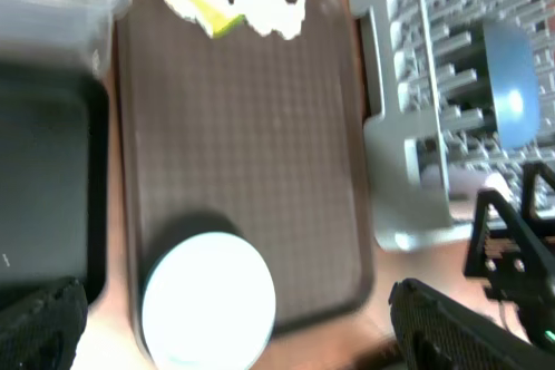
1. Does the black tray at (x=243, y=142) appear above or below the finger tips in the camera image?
above
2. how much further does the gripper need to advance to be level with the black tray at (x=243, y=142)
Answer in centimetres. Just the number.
29.0
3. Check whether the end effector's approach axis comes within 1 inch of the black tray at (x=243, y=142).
no
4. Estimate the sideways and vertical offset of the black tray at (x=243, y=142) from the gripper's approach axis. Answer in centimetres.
right 0.5; down 7.2
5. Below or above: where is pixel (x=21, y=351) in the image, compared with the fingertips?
below
